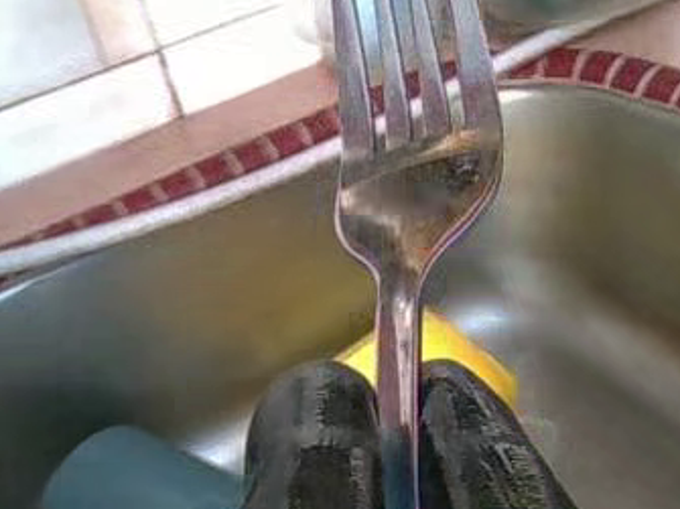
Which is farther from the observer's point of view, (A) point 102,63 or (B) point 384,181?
(A) point 102,63

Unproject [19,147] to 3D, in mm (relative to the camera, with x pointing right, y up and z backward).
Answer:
(-161, 53, -413)

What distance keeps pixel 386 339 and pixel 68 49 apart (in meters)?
0.355

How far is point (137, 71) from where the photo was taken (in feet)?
1.414

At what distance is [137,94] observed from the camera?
434 mm

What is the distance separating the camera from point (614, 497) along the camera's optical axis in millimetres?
374

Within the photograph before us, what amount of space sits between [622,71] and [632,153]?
38 mm

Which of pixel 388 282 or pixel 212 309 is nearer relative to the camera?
pixel 388 282

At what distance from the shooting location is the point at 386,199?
120mm

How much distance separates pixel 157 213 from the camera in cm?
36.7

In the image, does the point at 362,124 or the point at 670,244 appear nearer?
the point at 362,124

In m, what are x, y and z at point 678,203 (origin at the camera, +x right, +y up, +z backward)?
(0.153, 0.022, -0.376)

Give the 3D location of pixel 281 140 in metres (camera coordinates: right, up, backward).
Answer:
(-0.029, 0.054, -0.400)

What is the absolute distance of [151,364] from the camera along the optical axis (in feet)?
1.277

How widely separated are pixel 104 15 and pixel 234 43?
70mm

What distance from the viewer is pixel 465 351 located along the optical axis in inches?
16.22

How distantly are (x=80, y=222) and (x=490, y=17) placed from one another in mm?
231

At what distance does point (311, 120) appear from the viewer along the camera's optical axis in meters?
0.411

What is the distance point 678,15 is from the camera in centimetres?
42.6

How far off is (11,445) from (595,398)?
0.958ft

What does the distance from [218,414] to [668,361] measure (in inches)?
9.07
